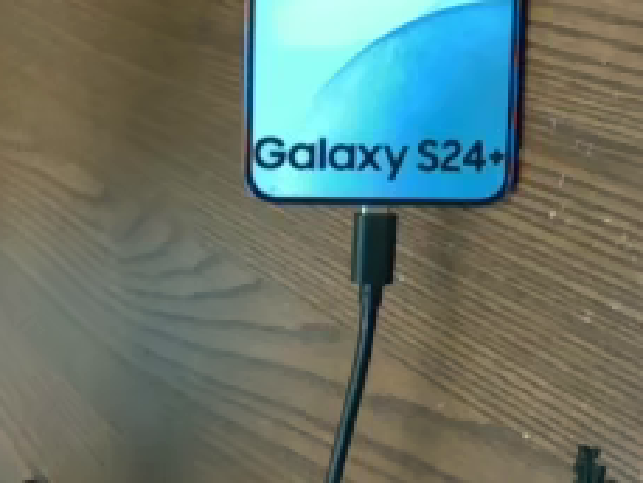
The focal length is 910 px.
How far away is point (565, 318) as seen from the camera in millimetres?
253

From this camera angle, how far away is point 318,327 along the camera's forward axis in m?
0.334

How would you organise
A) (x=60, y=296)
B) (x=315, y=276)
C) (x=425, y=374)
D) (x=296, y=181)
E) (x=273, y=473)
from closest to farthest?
(x=296, y=181) < (x=425, y=374) < (x=315, y=276) < (x=273, y=473) < (x=60, y=296)

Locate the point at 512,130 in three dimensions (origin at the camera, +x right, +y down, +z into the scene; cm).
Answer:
(5.3, -3.1, 25.8)

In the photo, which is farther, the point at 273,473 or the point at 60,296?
the point at 60,296

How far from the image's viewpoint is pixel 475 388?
0.279 m

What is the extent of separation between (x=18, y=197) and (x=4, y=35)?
0.331 feet

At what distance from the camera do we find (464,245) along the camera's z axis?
0.914 feet

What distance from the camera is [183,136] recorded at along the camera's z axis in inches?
15.59

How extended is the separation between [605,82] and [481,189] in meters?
0.045

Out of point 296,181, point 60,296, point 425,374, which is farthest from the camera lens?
point 60,296

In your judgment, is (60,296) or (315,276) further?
(60,296)

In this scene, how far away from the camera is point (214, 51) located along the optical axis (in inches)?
14.65

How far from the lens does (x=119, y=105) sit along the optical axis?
0.440 meters

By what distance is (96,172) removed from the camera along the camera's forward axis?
1.510 feet

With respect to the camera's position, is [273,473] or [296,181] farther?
[273,473]

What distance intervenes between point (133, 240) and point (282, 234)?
4.59 inches

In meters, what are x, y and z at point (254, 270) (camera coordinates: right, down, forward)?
(-0.027, 0.011, 0.362)

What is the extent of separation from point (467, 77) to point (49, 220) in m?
0.322

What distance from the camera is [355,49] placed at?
26.2cm

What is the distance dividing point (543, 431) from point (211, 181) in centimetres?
17.9

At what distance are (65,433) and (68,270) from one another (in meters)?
0.093

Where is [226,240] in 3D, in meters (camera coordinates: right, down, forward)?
(-0.040, -0.001, 0.376)
